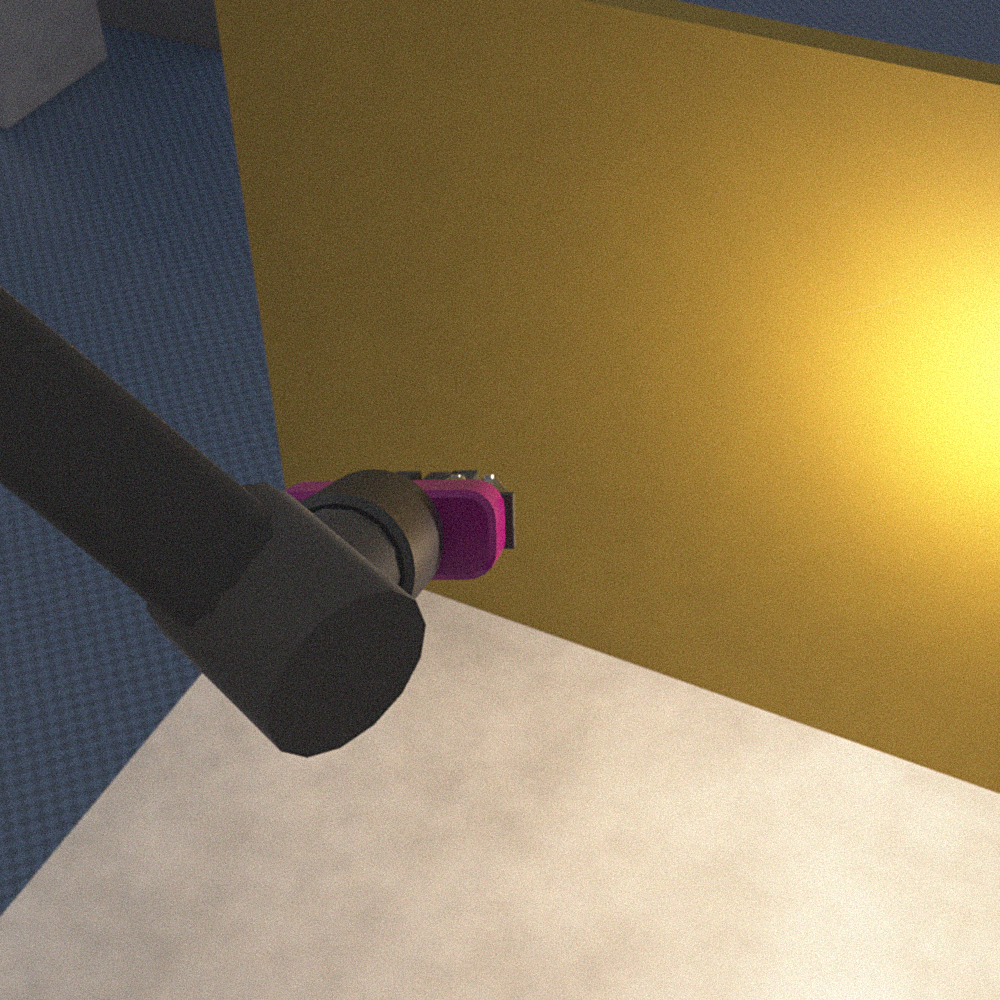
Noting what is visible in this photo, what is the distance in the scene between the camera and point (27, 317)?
0.456 meters

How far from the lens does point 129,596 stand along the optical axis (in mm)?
2228

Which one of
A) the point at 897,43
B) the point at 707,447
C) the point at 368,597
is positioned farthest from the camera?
the point at 897,43

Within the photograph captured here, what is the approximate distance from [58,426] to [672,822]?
675mm

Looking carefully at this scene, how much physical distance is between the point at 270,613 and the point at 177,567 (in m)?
0.032

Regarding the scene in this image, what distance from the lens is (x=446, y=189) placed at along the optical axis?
93.6 centimetres

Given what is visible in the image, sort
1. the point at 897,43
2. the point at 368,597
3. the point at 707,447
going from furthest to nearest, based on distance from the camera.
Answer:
the point at 897,43 → the point at 707,447 → the point at 368,597

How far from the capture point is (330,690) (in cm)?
45.5

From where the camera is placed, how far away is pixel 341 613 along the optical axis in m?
0.439

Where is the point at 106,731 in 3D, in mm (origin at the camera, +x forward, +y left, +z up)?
(2050, 512, -301)

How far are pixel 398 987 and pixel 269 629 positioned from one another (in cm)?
57.0

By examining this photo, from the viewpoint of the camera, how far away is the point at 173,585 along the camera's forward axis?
45.2 centimetres

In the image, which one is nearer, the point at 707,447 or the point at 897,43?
the point at 707,447

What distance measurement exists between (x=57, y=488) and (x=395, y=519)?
0.430ft

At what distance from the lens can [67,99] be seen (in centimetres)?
328.3

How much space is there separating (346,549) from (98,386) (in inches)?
3.37

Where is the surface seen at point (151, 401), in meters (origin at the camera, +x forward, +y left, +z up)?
(2.548, 0.563, 0.159)

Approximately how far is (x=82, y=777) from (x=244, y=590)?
5.401 ft

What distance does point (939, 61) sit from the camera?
0.761 metres

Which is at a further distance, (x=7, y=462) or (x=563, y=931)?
(x=563, y=931)

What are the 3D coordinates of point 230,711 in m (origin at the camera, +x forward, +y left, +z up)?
(1.107, 0.189, -0.148)

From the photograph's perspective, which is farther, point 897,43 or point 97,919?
point 897,43

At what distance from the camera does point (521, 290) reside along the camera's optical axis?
0.959m
